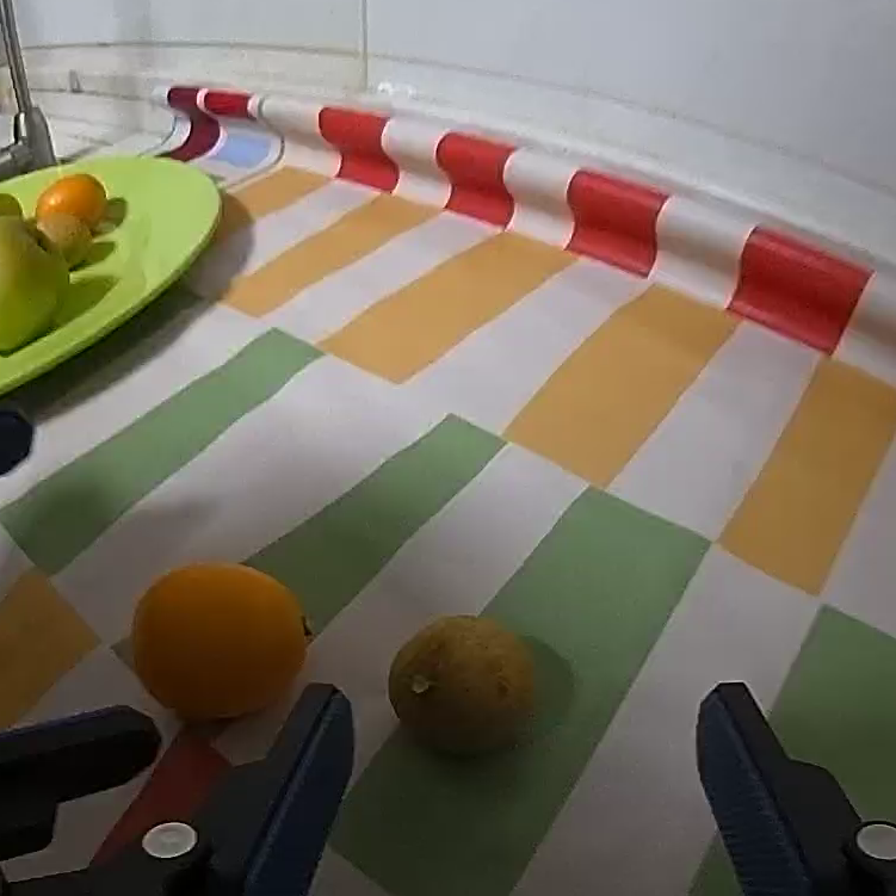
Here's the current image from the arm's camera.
Moving a pointer leftward across the image, is the orange at (220, 640) reached after the smaller yellow-brown fruit at (464, 684)?
a: no
b: yes
Answer: b
Which way should the gripper drift, right or left, to bump into the green plate at (158, 240)?
a: right
b: left
Answer: b
Printed on a clear overhead transparency and flipped over, which side of the smaller yellow-brown fruit at (464, 684) would the orange at (220, 640) show up on, left or right?
a: right
b: left
Answer: a
